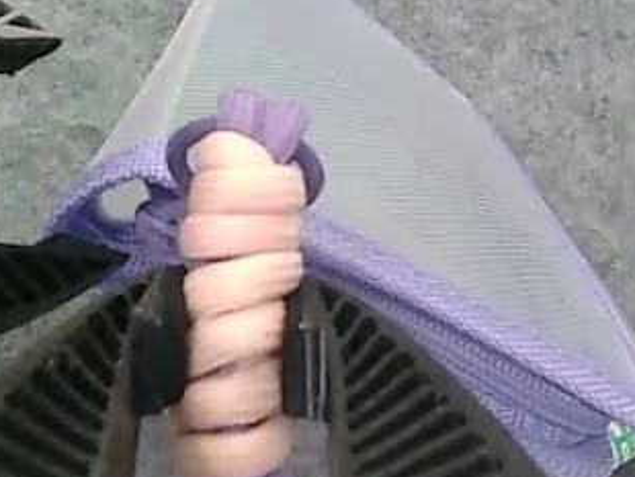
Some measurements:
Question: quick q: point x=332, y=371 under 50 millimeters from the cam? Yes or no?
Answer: No

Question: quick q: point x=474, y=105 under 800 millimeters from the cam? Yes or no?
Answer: Yes

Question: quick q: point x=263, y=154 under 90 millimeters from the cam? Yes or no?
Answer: No

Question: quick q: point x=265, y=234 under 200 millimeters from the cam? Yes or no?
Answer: Yes

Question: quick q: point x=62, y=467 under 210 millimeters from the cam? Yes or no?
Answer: Yes

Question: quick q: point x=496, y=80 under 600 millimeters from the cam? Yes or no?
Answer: Yes

